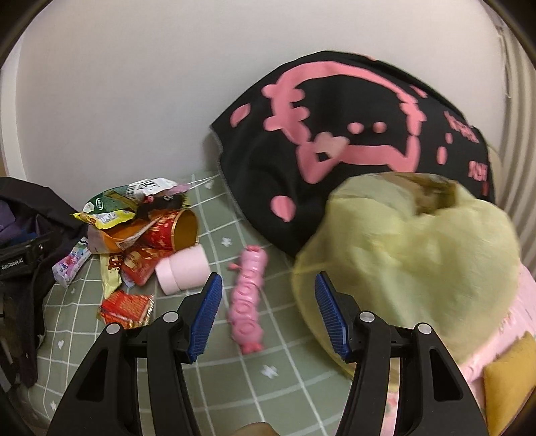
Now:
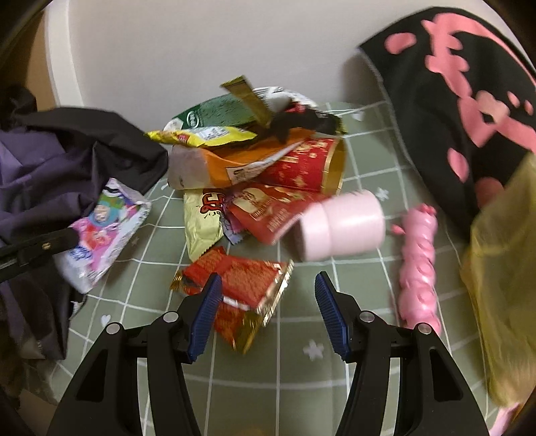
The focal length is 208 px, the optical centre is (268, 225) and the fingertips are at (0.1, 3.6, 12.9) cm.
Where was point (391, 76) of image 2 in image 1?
[227, 149]
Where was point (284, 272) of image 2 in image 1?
[150, 301]
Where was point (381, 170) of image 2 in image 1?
[224, 225]
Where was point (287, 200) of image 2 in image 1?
[149, 258]
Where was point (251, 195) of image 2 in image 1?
[133, 256]
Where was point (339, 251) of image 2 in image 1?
[183, 287]
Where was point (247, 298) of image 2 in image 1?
[132, 316]
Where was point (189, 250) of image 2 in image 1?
[104, 293]
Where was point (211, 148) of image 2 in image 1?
[106, 230]
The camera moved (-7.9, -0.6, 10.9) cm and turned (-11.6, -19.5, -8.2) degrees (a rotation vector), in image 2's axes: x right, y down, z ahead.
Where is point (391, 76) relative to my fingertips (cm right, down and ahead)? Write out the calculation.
In image 1: (227, 149)
Lens distortion: too large to triangulate
Depth: about 15.1 cm
Right of the camera: about 13.4 cm
Down from the camera: about -16.2 cm
From the fingertips = (right, down, depth) - fingertips = (13.4, -16.2, 15.1) - (0.1, 3.6, 12.9) = (13.3, -19.8, 2.2) cm
Is that point where the fingertips would close? no
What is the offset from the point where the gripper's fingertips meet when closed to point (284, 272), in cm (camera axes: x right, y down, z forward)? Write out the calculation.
In image 1: (150, 301)
Lens distortion: too large to triangulate
Depth: about 14.5 cm
Right of the camera = (x - centre x) * depth / focal length = (284 - 268) * 14.5 / 208 = 1.1 cm
Down from the camera = (y - centre y) * depth / focal length = (272 - 225) * 14.5 / 208 = 3.3 cm
From the fingertips = (right, down, depth) - fingertips = (1.1, 3.3, 14.5) - (0.1, 3.6, 12.9) = (1.0, -0.3, 1.6) cm
Is that point where the fingertips would close? no
